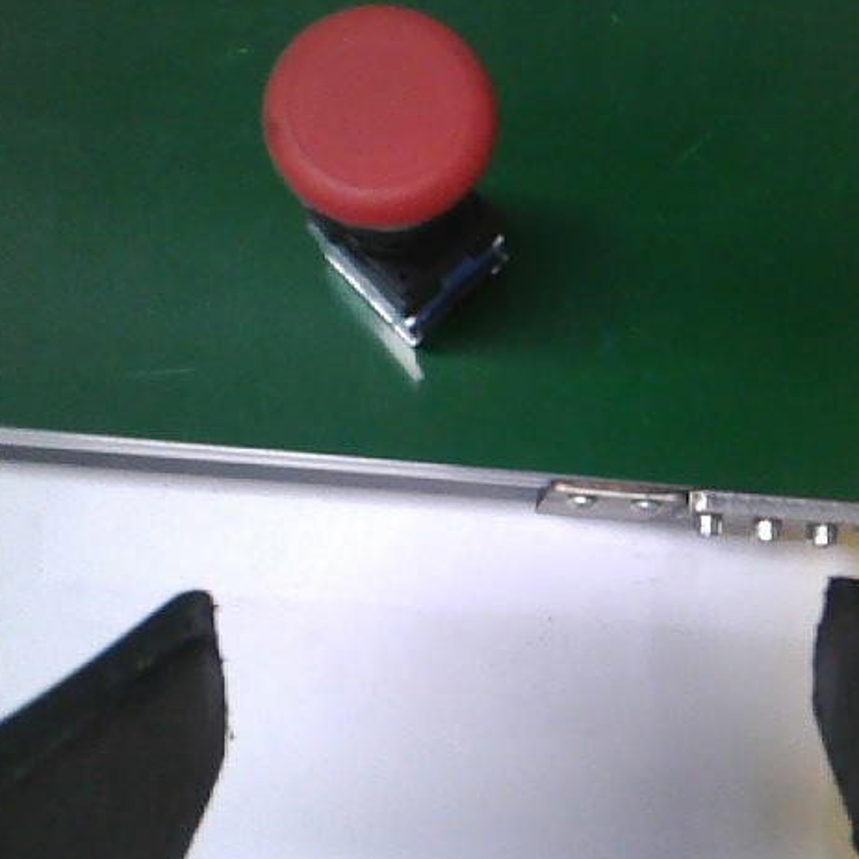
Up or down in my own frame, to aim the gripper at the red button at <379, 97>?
Up
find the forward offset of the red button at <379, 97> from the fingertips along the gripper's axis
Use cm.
5.9 cm
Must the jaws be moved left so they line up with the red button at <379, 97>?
Yes
